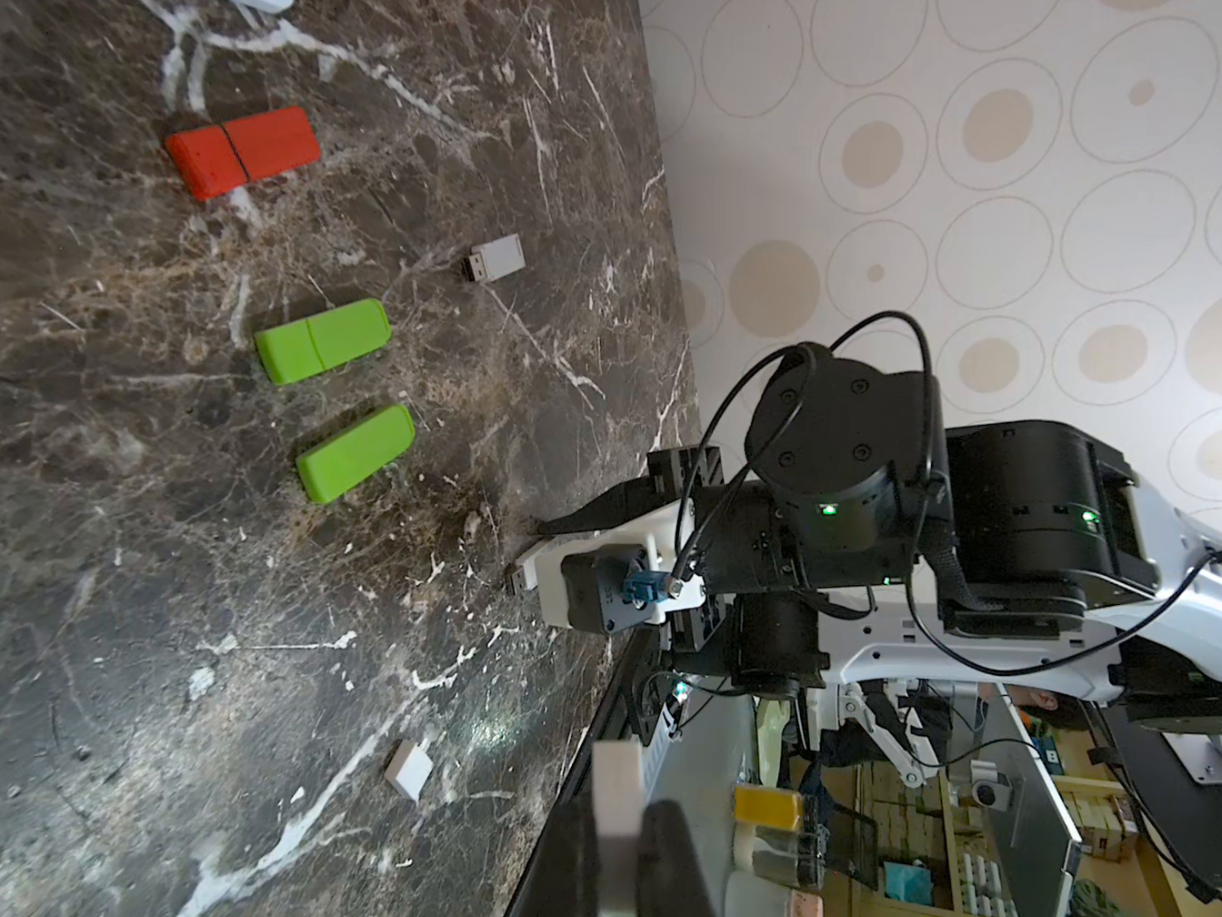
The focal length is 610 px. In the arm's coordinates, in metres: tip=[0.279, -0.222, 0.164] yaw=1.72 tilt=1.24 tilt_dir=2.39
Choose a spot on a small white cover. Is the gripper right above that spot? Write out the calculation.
Small white cover: at (619, 780)
Where the gripper would land: (62, 740)
Error right in the image ~ -0.002 m
Error up in the image ~ 0.007 m, ignoring height (the point only appears below the landing spot because of the viewpoint)
Image right, in the arm's axes = (cos(yaw), sin(yaw)) = (cos(1.72), sin(1.72)) = (-0.149, 0.989)
Image up, in the arm's axes = (-sin(yaw), cos(yaw)) = (-0.989, -0.149)
Move = error right * image right + error up * image up = -0.002 * (-0.149, 0.989) + 0.007 * (-0.989, -0.149) = (-0.007, -0.003) m
New position = tip + move = (0.279, -0.222) + (-0.007, -0.003) = (0.272, -0.225) m
Length of the move = sqrt((-0.007)**2 + (-0.003)**2) = 0.008 m
Lined up (within 0.02 m)? 0.008 < 0.02, so yes
